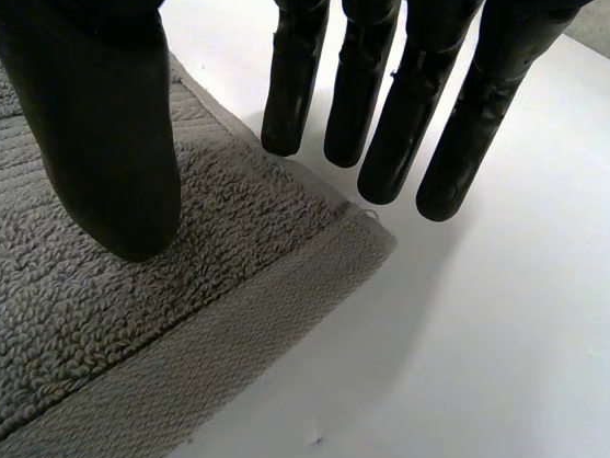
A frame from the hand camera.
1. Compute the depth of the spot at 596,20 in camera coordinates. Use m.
Looks like 0.470 metres.
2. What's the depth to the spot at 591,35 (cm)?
Roughly 47.7 centimetres from the viewpoint.
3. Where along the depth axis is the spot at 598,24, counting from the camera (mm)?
Somewhere near 470 millimetres.
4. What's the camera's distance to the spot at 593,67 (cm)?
Around 43.4 centimetres.
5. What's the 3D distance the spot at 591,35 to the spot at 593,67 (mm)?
Best guess: 73 millimetres.
